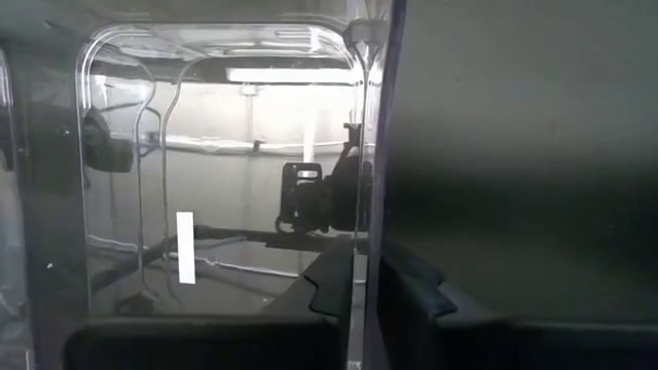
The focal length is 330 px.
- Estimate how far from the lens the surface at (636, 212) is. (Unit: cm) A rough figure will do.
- 14cm.
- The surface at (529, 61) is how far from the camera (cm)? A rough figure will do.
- 13cm.
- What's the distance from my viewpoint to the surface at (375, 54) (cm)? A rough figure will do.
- 15cm.
